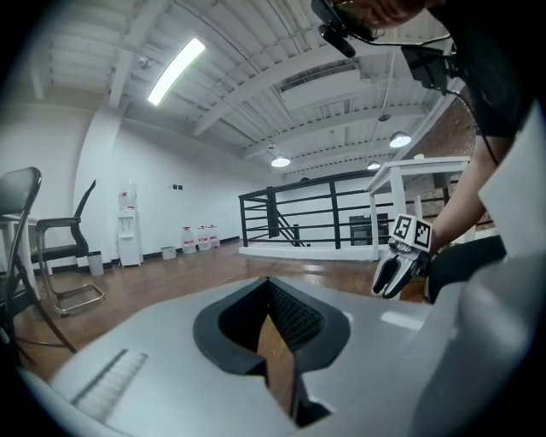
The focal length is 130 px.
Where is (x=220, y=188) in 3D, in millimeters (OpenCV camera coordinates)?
(-1325, -772, 3309)

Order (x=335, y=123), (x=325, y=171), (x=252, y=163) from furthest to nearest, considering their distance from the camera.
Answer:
(x=325, y=171), (x=252, y=163), (x=335, y=123)

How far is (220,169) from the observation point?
330.7 centimetres

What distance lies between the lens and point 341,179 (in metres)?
1.362

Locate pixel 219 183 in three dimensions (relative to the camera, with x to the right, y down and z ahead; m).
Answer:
(-1.348, -0.910, 3.289)

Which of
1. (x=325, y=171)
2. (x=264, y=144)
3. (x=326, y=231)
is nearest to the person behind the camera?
(x=264, y=144)

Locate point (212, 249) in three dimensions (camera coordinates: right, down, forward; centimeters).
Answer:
(-118.6, 67.9, 248.1)

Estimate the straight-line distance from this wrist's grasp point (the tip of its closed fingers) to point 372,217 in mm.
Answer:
1436

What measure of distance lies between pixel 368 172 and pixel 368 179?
217.19 inches

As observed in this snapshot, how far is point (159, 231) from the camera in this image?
197.1cm

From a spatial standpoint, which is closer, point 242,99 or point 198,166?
point 242,99

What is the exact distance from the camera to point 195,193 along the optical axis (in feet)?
8.818

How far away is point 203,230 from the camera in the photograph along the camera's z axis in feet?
8.451

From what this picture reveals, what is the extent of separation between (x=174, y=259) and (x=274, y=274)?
5.618ft

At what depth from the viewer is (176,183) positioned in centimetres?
228.8

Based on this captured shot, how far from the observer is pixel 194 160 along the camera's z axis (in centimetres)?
262.1

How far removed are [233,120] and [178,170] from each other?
5.764 feet

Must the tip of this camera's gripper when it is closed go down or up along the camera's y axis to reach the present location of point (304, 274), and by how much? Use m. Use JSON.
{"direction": "down", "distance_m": 0.476}

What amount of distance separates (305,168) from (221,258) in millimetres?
6002

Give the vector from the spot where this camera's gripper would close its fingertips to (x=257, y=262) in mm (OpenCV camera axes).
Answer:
(-165, 523, 1453)

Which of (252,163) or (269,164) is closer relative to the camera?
(252,163)

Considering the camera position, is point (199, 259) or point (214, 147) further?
point (214, 147)

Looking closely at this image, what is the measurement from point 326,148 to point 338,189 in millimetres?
2220

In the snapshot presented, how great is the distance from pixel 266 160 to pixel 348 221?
4.945 meters

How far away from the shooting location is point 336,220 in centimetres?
139.5

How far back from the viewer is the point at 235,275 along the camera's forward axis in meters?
1.204

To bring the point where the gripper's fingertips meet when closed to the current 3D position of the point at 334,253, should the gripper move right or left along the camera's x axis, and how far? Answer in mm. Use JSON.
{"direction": "right", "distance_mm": 743}
